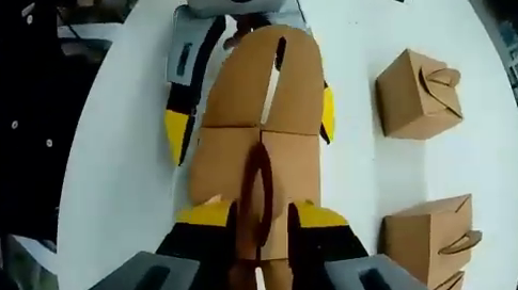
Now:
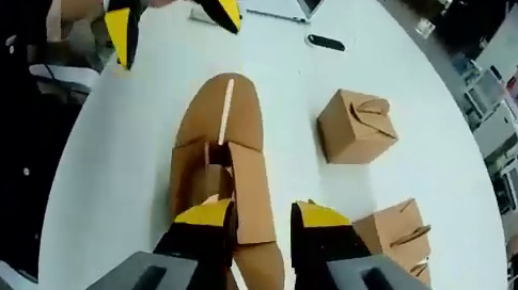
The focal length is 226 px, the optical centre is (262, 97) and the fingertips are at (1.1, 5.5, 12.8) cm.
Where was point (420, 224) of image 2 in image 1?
[470, 227]
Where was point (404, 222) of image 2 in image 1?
[457, 224]
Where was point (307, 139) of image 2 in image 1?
[364, 102]
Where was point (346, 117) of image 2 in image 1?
[414, 86]
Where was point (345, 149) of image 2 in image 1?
[408, 123]
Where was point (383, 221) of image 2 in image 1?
[438, 223]
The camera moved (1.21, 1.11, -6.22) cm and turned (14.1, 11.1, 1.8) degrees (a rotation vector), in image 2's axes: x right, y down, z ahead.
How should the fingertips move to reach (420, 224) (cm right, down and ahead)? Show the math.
Same point in image 1: (470, 227)
Lens distortion: too large to triangulate
Depth ≈ 21.4 cm
Right of the camera ≈ 21.6 cm
Down from the camera ≈ 17.4 cm
Offset = (right, down, depth) - fingertips = (21.6, 17.4, 21.4) - (1.1, 5.5, 12.8) = (20.5, 11.9, 8.6) cm
Between the fingers? no
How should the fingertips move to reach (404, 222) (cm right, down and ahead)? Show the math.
Same point in image 1: (457, 224)
Lens distortion: too large to triangulate
Depth ≈ 21.2 cm
Right of the camera ≈ 18.1 cm
Down from the camera ≈ 16.0 cm
Offset = (right, down, depth) - fingertips = (18.1, 16.0, 21.2) - (1.1, 5.5, 12.8) = (17.0, 10.5, 8.4) cm
Between the fingers? no
